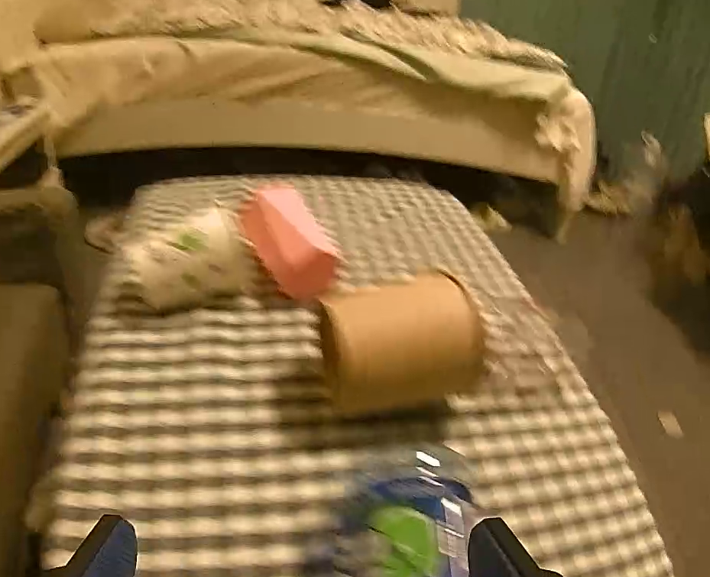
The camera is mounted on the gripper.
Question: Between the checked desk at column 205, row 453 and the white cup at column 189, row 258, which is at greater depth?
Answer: the white cup

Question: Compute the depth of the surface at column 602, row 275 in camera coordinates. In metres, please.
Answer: 1.667 metres

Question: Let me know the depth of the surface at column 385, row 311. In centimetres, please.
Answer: 26.8 centimetres

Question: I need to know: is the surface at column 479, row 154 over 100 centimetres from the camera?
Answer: yes

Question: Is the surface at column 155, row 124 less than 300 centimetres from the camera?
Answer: yes

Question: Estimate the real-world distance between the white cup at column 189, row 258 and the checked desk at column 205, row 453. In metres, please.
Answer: 0.141 metres

